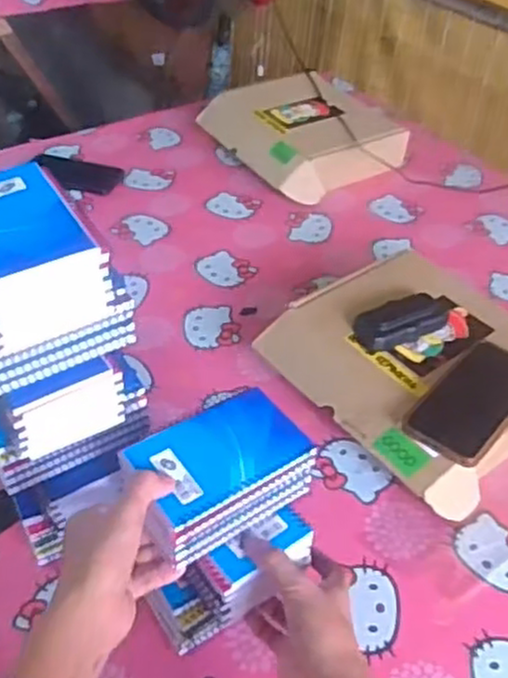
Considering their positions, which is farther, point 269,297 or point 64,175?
point 64,175

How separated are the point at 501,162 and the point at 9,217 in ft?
3.58

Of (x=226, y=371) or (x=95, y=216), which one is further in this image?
(x=95, y=216)

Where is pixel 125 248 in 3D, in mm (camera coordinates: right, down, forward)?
(-192, -136, 1092)

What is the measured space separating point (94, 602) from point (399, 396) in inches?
16.39

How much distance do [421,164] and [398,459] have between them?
2.419 ft

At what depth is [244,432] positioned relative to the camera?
0.60 meters

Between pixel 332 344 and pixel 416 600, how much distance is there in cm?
28.8

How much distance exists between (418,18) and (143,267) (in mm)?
809

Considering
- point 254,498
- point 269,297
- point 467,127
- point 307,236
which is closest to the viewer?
point 254,498

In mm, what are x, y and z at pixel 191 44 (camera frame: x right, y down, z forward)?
(-177, -838, 2052)

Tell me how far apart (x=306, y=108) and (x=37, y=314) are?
917mm

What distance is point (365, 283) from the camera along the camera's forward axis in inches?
36.63

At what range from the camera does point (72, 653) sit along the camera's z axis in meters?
0.45

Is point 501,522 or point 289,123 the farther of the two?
point 289,123

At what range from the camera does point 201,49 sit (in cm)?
204.1

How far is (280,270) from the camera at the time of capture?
42.21 inches

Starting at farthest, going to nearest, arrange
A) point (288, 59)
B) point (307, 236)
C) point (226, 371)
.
1. point (288, 59)
2. point (307, 236)
3. point (226, 371)

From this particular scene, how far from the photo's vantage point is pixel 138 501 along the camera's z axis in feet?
1.70

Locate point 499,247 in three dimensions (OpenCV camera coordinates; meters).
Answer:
(0.374, -0.141, 1.143)

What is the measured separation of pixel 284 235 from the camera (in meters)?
1.14

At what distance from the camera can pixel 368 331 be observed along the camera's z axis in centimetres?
86.3

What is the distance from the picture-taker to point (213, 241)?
111.9 centimetres
